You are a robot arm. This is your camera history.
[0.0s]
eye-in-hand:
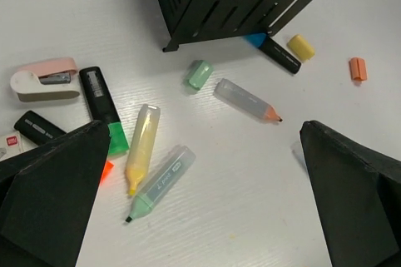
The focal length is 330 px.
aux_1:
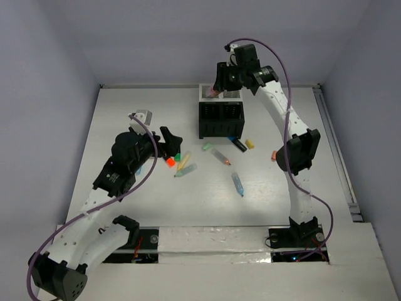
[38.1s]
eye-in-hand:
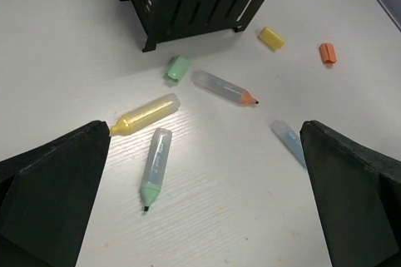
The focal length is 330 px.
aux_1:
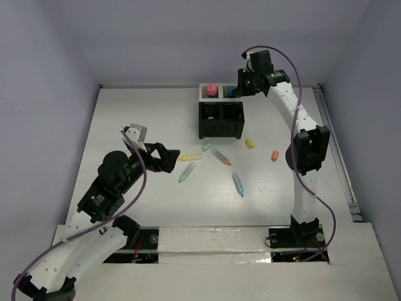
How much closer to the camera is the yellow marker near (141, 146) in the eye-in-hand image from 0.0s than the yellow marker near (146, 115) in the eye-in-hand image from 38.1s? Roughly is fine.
6 cm

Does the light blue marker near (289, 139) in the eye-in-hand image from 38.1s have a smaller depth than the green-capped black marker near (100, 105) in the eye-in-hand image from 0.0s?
no

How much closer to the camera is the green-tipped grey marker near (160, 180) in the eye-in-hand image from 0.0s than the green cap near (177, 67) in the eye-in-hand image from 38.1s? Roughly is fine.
11 cm

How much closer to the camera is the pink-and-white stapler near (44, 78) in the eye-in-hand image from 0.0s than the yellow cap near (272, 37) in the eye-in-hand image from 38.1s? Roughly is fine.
22 cm

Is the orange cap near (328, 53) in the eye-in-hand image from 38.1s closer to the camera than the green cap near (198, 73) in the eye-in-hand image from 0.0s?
no

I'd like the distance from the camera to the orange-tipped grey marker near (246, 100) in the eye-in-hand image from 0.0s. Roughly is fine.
44 cm

